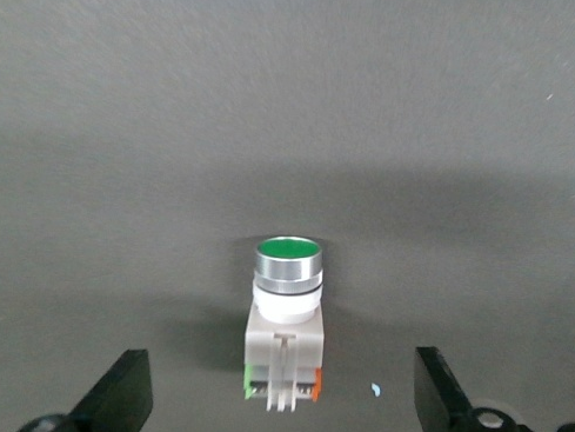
depth from camera for the green cap located at (288,250)
Roughly is fine.
Answer: Approx. 18 centimeters.
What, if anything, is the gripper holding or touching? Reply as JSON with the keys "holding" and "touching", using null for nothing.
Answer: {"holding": null, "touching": null}
What's the 3D distance the green cap located at (288,250) to the point at (142,406)? Roughly is fine.
Answer: Approx. 7 centimeters.
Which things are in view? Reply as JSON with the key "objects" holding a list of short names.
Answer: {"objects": ["push button switch", "left gripper finger", "right gripper finger", "grey surface", "small pale scrap"]}
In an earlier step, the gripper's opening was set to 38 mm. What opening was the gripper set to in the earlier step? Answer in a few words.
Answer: 38 mm
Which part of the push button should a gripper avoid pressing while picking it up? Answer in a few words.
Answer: The round top
